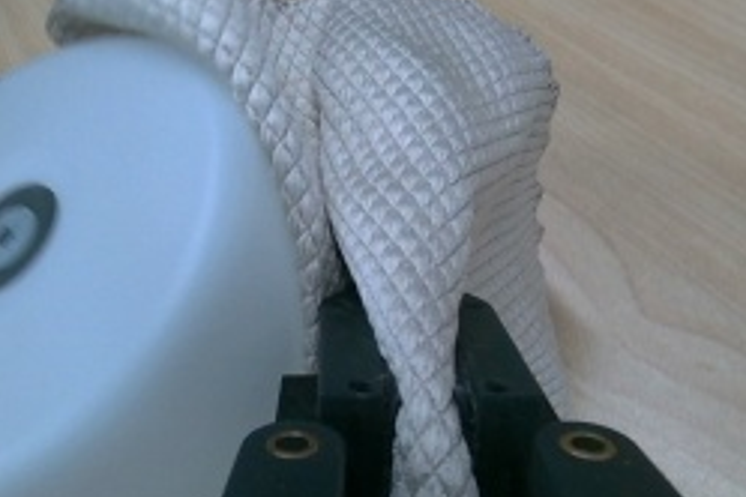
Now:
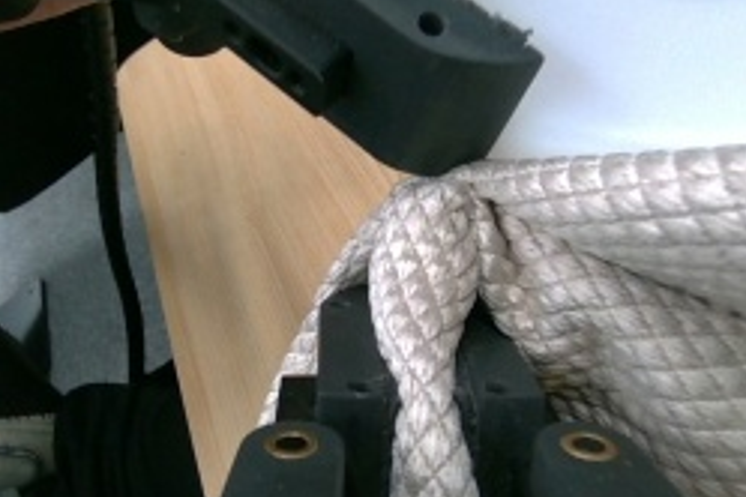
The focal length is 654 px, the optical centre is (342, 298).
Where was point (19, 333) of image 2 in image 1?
out of view
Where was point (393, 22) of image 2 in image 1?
moved
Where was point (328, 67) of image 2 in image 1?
moved
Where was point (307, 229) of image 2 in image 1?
out of view
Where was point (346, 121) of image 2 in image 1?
moved
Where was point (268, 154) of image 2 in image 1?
out of view
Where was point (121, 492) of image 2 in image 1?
out of view
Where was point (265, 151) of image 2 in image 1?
out of view
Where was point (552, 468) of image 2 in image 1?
on the gripper
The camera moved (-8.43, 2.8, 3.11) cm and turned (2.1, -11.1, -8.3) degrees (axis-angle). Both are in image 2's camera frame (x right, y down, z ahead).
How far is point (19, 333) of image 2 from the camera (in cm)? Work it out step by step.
In image 1: out of view, so can't triangulate
Depth ≈ 143.3 cm
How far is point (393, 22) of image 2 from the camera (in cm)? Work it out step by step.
In image 1: it moved, so can't triangulate
Depth ≈ 6.7 cm
